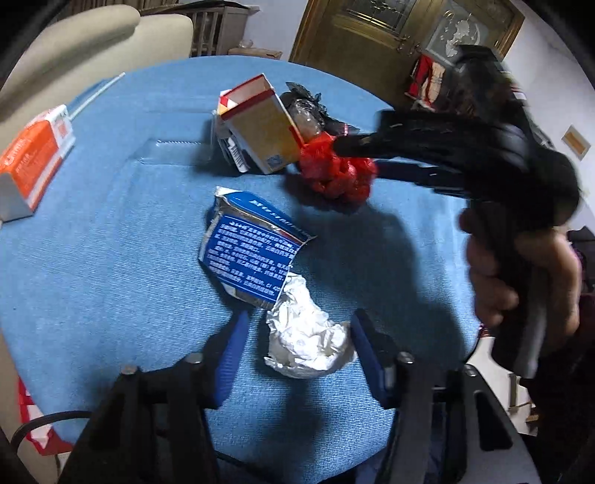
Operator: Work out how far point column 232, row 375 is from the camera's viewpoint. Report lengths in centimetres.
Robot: 8.6 centimetres
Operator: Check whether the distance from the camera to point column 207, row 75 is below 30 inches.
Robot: Yes
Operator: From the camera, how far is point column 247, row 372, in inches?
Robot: 4.8 inches
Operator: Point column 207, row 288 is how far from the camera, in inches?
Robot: 5.6 inches
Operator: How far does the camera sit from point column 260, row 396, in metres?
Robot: 0.116 metres
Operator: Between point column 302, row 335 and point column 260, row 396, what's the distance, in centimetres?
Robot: 4.9 centimetres
